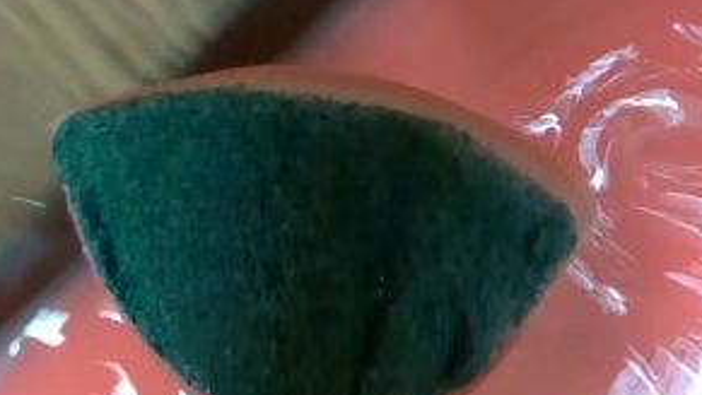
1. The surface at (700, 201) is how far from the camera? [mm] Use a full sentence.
Looking through the camera, the surface at (700, 201) is about 147 mm away.
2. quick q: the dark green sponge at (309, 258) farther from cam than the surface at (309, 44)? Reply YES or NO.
NO
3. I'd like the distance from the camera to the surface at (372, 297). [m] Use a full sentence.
The camera sees the surface at (372, 297) at a depth of 0.073 m.
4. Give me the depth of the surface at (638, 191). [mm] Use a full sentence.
From where the picture was taken, the surface at (638, 191) is about 148 mm away.
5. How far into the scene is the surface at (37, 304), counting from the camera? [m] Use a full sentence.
The distance between the lens and the surface at (37, 304) is 0.173 m.
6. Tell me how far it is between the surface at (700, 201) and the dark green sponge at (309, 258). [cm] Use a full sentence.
The vector from the surface at (700, 201) to the dark green sponge at (309, 258) has a length of 10.1 cm.
